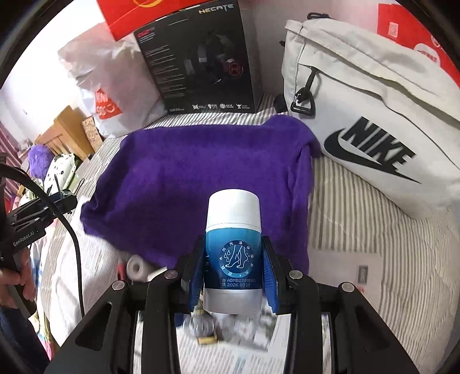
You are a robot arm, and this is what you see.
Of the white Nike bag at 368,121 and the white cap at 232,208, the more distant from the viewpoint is the white Nike bag.
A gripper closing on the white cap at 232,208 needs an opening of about 3.2 cm.
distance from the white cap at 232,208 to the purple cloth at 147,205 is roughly 19.2 cm
